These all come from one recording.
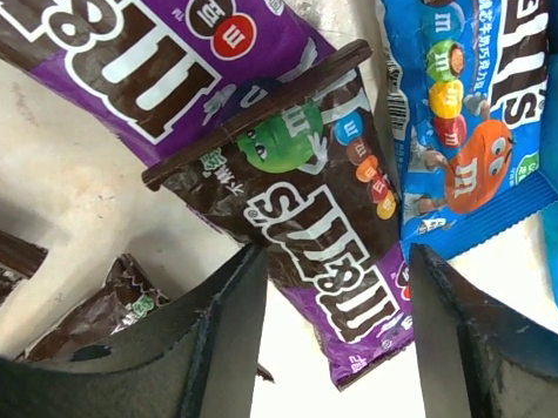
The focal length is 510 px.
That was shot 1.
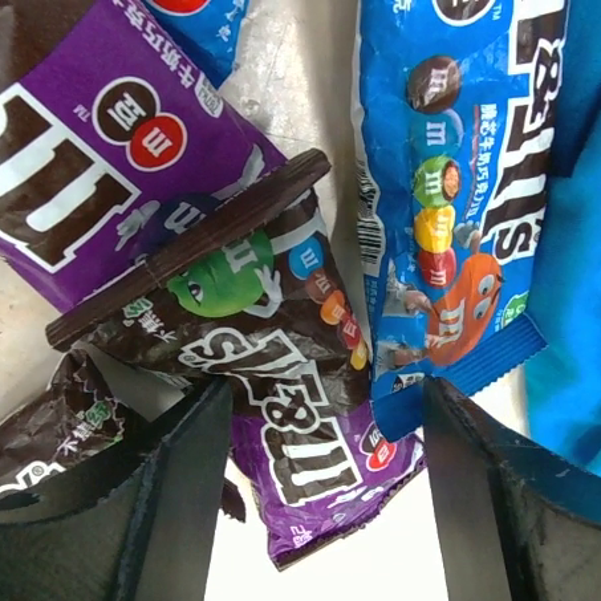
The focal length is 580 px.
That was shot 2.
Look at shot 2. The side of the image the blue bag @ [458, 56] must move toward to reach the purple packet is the left.
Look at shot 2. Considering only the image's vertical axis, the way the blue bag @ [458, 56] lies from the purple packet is up.
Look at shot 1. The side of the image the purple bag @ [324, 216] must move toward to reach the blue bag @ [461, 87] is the right.
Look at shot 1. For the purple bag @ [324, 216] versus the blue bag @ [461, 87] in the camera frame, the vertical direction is down.
